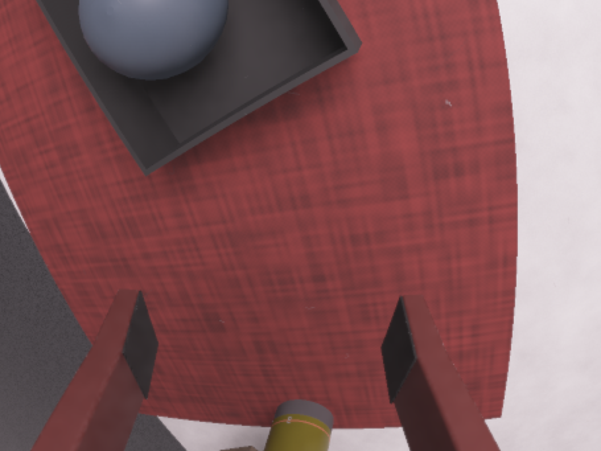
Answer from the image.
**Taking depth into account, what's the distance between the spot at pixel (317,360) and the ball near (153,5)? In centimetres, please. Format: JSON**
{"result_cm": 25.3}

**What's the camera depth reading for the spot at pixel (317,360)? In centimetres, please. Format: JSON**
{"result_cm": 30.1}

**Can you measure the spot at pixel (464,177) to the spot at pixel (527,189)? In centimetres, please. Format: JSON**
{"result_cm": 3.9}

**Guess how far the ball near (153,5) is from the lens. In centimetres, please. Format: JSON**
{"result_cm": 13.4}

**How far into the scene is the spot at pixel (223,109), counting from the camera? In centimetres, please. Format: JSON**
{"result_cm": 21.6}

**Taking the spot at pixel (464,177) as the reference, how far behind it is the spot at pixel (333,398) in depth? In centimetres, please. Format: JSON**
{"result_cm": 10.7}

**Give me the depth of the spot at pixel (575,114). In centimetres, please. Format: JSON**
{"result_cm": 18.5}

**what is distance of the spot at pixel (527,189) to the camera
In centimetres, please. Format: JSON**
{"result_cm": 21.0}

